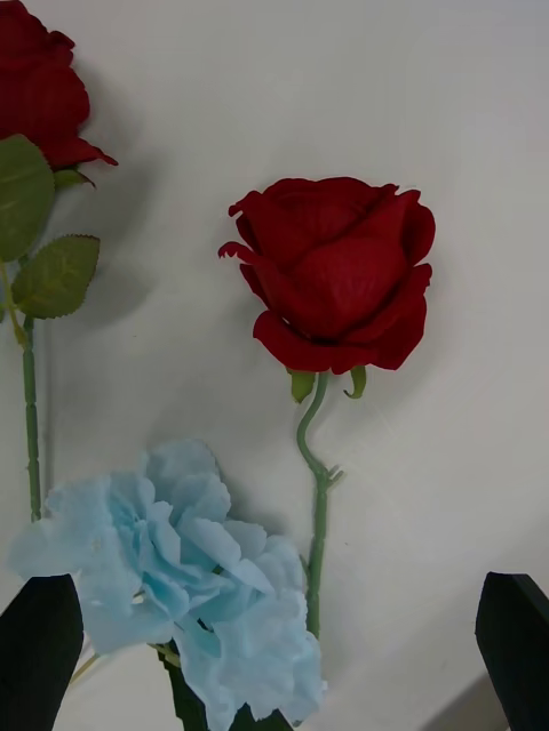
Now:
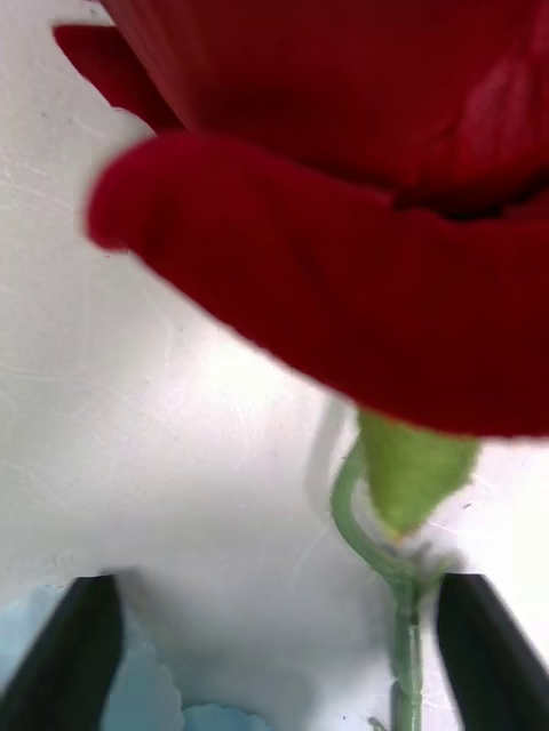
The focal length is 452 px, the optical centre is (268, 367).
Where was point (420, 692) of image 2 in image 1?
[323, 539]
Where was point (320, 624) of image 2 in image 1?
[283, 491]
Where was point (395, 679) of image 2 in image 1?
[312, 528]
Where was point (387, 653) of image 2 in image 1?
[310, 513]
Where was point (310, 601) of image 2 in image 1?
[281, 479]
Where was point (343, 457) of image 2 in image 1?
[304, 415]
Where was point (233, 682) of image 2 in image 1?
[240, 515]
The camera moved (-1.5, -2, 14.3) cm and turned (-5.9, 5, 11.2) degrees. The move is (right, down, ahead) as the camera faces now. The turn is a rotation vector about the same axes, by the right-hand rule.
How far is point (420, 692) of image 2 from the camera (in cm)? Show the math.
In image 1: (323, 539)
Lens distortion: too large to triangulate
Estimated depth ~ 11.3 cm
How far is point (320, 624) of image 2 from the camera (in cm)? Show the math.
In image 1: (283, 491)
Lens distortion: small
Without the rotation = (283, 491) rotated by (5.9, -5, -11.2) degrees = (263, 441)
Shift in y = 441 - 624 = -183 px
Pixels from centre = 441 - 367 = 74 px
Depth = (focal length * move down - pixels from centre * move ahead) / shift = (452 * (-2) - 74 * 14.3) / (-183) = (-904 - 1058.2) / (-183) = -1962.2 / (-183) = 10.7 cm
